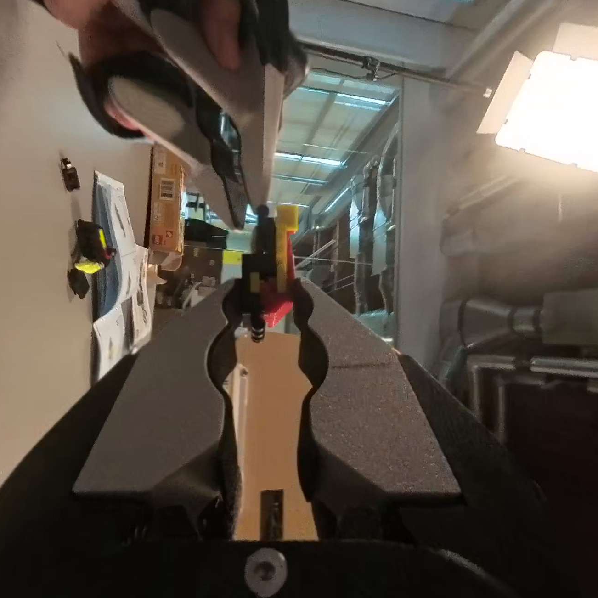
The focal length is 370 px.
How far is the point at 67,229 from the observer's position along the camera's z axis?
25.2 centimetres

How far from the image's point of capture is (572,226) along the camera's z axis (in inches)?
92.99

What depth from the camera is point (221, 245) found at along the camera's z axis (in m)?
4.32

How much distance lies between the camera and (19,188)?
0.19 m

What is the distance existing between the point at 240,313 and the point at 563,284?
2.94 meters

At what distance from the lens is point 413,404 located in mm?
82

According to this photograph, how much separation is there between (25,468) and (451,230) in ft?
11.82

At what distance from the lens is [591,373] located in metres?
2.09

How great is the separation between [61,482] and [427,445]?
0.222 ft

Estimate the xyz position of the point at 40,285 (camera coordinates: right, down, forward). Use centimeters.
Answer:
(-16.0, -0.8, 21.5)

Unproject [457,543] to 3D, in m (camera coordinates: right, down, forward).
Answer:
(0.024, 0.038, 0.057)

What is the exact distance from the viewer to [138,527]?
0.06m

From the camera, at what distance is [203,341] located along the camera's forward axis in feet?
0.32

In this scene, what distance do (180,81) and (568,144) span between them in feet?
3.67
